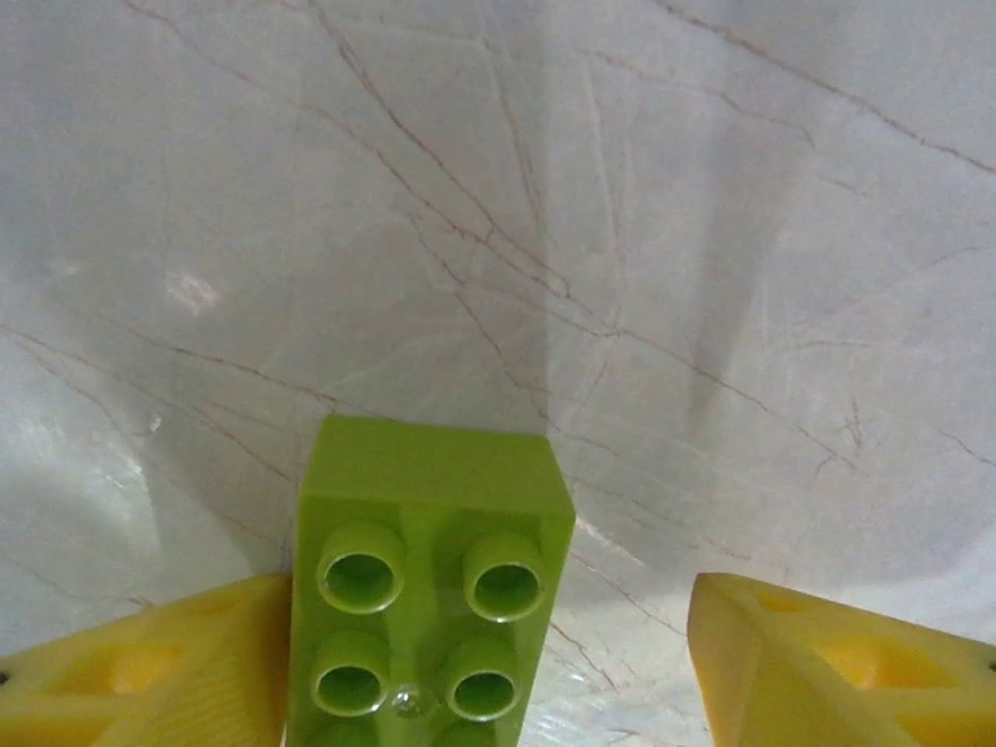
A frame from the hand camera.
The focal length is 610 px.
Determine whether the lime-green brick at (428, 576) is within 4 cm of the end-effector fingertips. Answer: Yes
